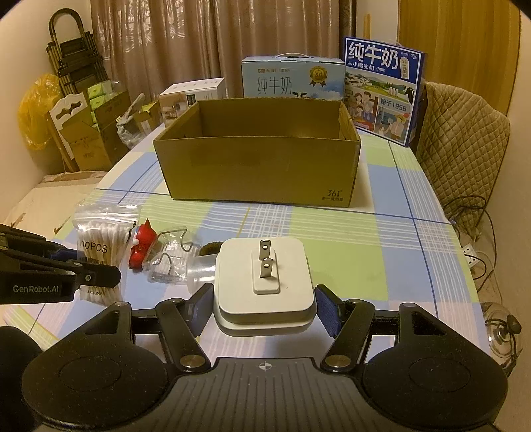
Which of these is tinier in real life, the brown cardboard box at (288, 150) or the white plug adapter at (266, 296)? The white plug adapter.
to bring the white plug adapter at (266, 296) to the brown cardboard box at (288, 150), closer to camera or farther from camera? Farther.
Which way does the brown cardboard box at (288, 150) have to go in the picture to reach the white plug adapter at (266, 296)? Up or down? Down.
